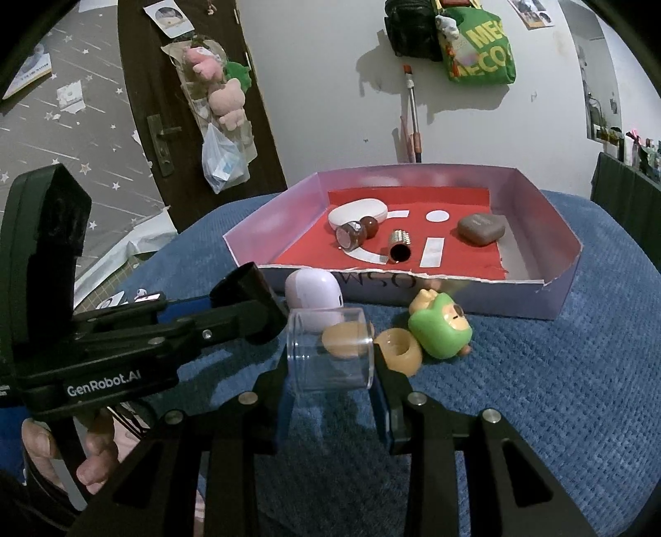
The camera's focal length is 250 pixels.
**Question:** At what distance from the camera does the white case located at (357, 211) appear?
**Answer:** about 32 centimeters

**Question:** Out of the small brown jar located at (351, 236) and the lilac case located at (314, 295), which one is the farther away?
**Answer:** the small brown jar

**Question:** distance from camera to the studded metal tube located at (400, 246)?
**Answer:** about 24 centimeters

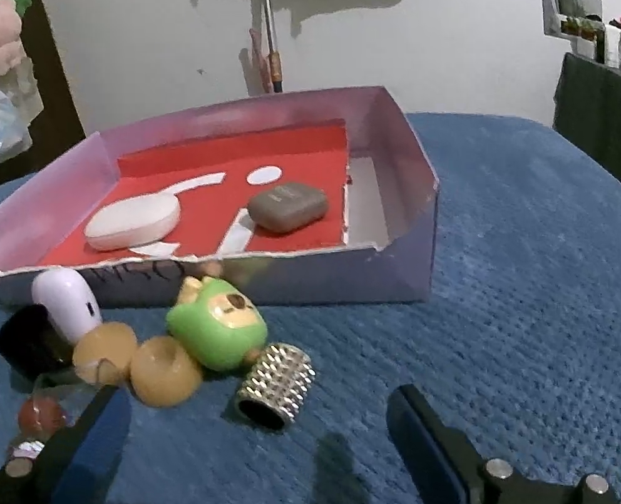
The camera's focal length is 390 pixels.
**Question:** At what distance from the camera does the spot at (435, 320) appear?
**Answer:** about 19 centimeters

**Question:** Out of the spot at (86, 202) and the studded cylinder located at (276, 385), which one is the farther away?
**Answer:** the spot at (86, 202)

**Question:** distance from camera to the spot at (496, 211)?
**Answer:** about 27 centimeters

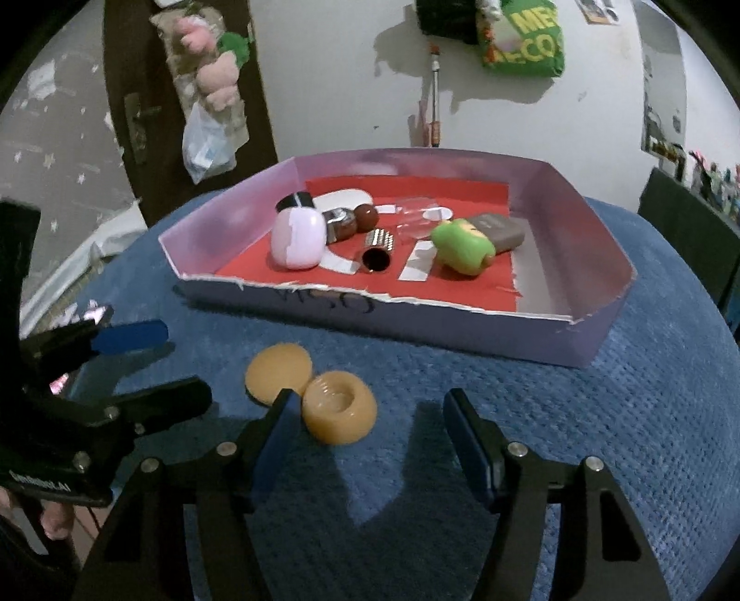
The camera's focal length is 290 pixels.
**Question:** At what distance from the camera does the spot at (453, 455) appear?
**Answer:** about 11 centimeters

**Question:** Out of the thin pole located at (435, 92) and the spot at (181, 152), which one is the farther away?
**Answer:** the thin pole located at (435, 92)

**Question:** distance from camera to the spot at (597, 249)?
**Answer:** about 12 centimeters

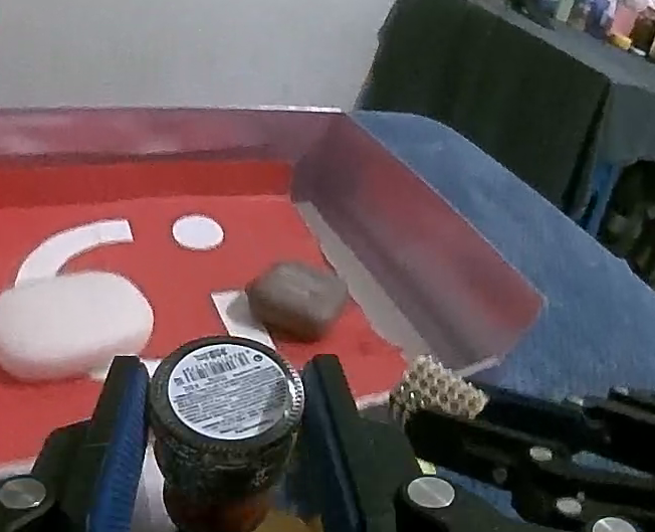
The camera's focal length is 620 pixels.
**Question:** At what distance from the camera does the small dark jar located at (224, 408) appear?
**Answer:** about 11 centimeters

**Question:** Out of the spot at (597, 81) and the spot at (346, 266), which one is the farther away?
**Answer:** the spot at (597, 81)

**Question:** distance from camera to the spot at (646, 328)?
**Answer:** about 46 centimeters

